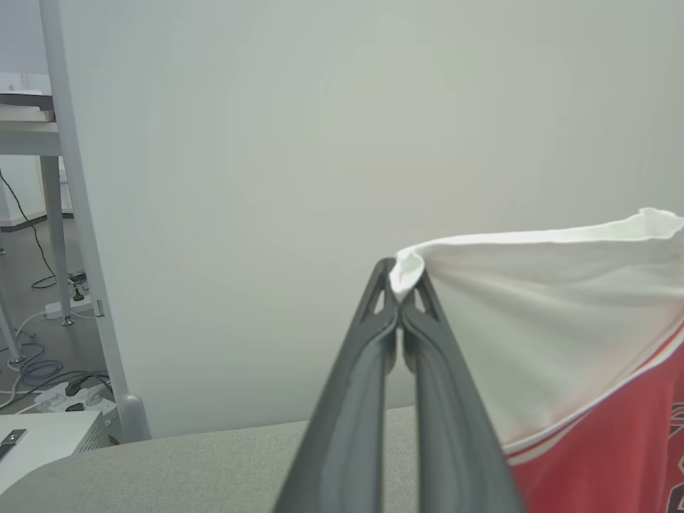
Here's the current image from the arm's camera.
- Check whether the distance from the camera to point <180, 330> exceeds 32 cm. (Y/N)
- Y
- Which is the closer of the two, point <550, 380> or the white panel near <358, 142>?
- point <550, 380>
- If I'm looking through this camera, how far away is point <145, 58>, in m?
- around 0.530 m
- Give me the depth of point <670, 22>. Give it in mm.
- around 514 mm
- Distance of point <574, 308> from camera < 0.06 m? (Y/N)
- N
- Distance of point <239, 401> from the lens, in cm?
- around 77.0 cm
